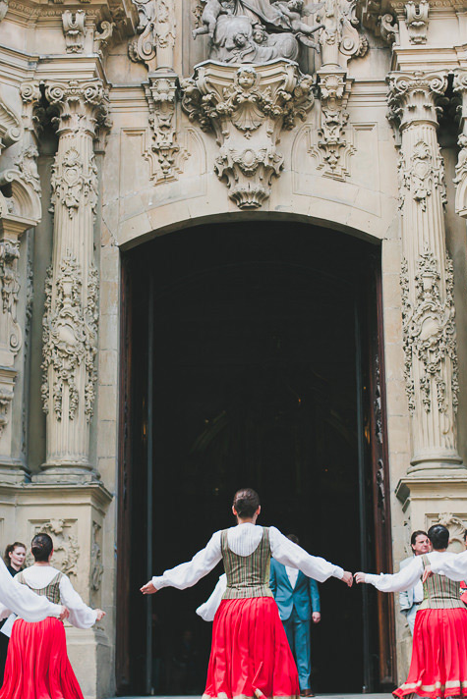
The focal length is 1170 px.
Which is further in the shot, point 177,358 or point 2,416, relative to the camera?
point 177,358

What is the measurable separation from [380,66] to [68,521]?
721cm

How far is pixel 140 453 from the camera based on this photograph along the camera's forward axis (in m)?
15.4

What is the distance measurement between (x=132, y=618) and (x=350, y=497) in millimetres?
9834

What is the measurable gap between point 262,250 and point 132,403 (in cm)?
401

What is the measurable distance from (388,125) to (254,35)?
2.11 meters

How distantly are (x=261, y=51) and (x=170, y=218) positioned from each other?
2.48 metres

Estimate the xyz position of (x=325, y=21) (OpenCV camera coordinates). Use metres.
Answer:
(1.23, -4.39, 15.54)

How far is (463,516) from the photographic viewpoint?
13.2m

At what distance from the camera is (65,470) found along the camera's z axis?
1347cm

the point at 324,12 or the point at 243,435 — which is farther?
the point at 243,435

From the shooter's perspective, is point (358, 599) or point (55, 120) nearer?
point (55, 120)

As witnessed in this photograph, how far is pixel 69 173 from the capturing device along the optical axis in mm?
14469

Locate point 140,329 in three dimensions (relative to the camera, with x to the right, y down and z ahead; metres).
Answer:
(-1.24, -0.27, 15.60)

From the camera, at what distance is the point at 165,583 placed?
25.0 ft

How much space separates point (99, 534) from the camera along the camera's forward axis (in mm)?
13889

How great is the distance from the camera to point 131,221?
1504 centimetres

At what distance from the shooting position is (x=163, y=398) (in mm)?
22407

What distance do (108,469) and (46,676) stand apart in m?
5.73

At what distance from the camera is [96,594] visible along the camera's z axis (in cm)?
1357

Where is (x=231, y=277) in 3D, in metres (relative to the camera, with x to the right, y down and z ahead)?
(-0.03, -1.22, 19.64)
